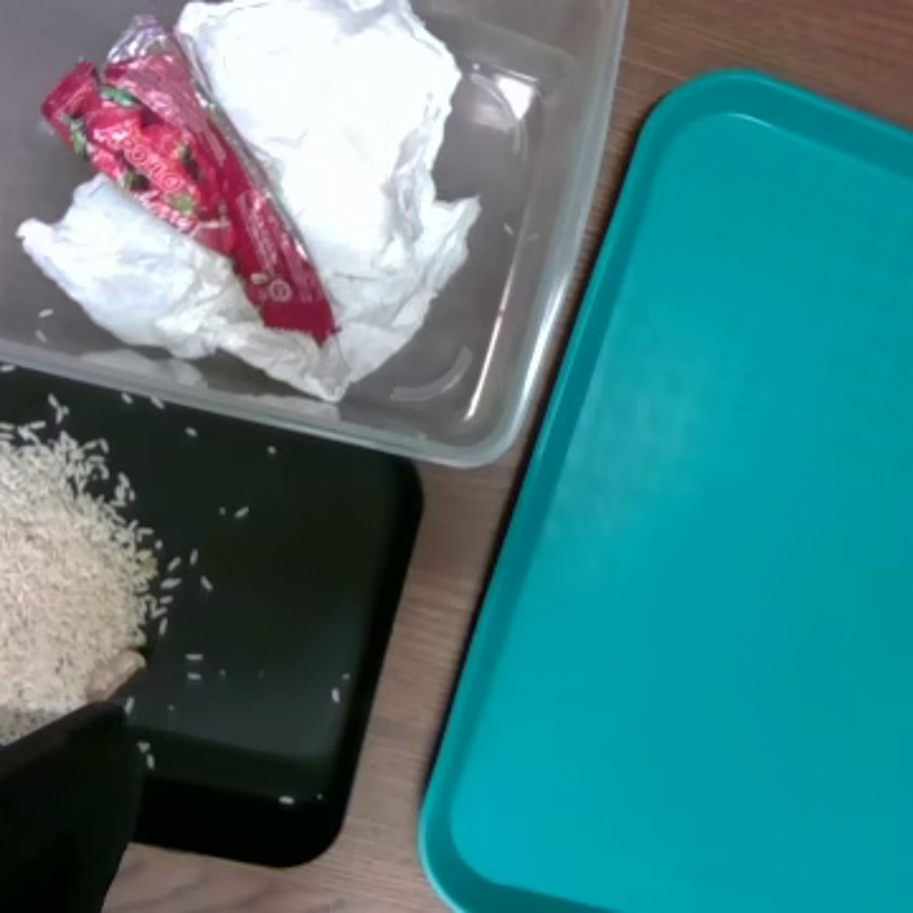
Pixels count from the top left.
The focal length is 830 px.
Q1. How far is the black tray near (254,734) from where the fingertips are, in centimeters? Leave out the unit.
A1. 32.1

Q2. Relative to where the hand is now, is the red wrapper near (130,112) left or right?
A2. left

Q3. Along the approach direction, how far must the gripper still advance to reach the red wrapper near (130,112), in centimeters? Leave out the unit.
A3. 27.0

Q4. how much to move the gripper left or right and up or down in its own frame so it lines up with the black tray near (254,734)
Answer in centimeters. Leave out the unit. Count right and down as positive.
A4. (-12.8, 20.6)

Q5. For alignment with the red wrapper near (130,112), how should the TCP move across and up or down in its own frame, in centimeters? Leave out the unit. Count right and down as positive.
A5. (-15.6, -5.3)

